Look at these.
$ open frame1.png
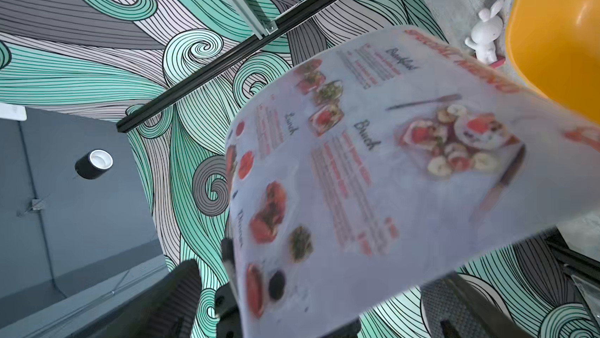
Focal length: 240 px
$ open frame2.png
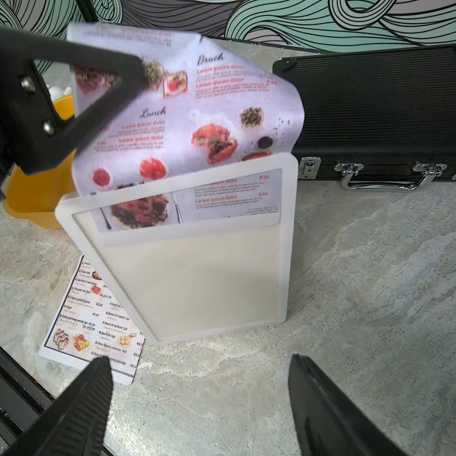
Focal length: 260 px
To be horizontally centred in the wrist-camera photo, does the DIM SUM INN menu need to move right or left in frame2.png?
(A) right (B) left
A
